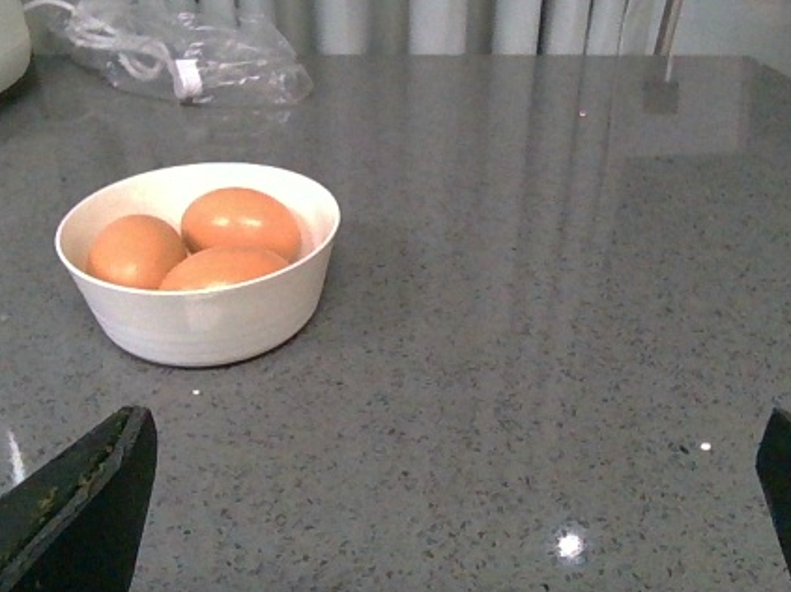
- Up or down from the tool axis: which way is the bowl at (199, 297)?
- down
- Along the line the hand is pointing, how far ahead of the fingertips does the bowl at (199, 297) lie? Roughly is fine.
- roughly 6 inches
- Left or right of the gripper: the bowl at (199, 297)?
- left
